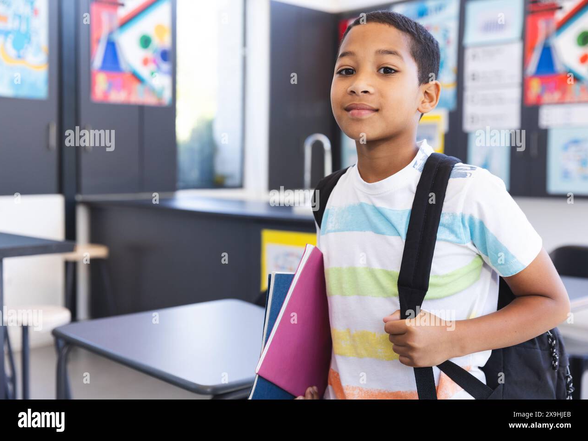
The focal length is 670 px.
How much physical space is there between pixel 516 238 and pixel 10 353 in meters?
2.31

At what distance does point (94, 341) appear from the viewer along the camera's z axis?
55.3 inches

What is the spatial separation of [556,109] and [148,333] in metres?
3.71

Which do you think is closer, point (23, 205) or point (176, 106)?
point (23, 205)

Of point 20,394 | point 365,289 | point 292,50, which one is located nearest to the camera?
point 365,289

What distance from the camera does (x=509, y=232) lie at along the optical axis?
79 centimetres

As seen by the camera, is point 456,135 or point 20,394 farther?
point 456,135

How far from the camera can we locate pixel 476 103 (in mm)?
4874

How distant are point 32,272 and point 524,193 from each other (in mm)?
3288

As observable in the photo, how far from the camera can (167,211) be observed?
12.9ft

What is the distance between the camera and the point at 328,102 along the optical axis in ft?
19.5

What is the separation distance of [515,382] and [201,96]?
4609mm

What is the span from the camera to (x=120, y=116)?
4477mm

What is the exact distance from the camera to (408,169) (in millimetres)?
878

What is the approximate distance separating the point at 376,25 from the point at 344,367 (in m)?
0.46

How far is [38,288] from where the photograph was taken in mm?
4220

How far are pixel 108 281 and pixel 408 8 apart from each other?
3158 millimetres

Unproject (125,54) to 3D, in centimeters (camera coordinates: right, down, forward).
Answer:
(-113, -111, 445)

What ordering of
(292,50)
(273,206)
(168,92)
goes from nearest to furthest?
(273,206)
(168,92)
(292,50)

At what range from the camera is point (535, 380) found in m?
0.83

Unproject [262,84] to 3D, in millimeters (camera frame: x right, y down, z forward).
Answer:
(-261, -1127, 5508)

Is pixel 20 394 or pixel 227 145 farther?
pixel 227 145

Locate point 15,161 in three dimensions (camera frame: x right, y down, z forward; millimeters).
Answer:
(-1693, -359, 4052)
